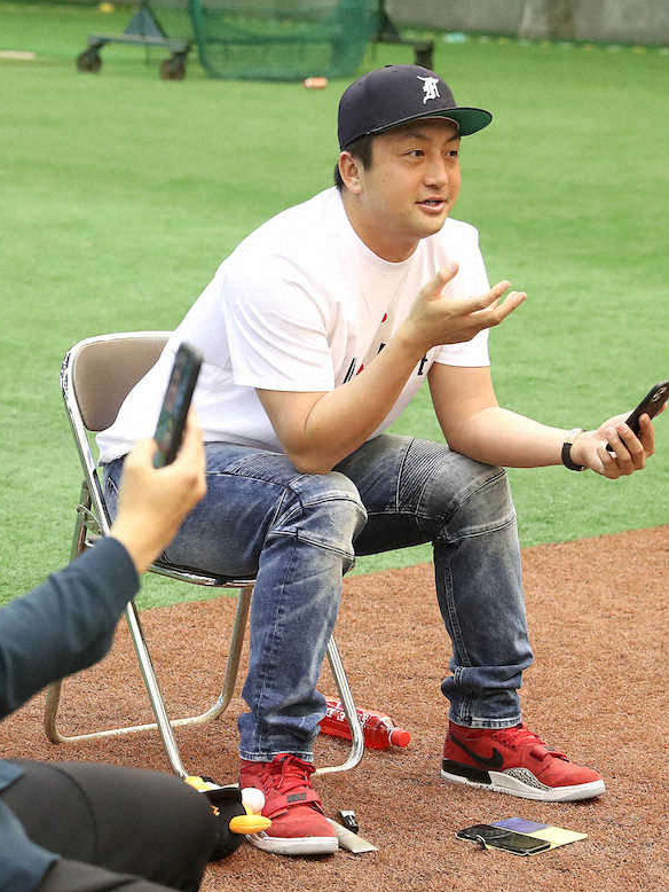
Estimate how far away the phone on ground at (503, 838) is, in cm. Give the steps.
Endpoints: (463, 828), (543, 851)
Physical size: about 17.1 cm
Size in the image = sqrt((543 - 463)^2 + (851 - 828)^2) = 83 px
Focal length: about 1640 px
Distance = focal length * physical size / size in the image = 1640 * 17.1 / 83 = 337.9 cm
